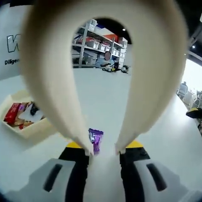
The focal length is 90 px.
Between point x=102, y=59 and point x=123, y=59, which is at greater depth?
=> point x=123, y=59
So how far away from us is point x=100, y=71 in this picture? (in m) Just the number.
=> 1.00
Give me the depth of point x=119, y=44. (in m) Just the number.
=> 3.36
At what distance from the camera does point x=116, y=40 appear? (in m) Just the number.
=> 3.82
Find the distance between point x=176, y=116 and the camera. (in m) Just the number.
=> 0.27
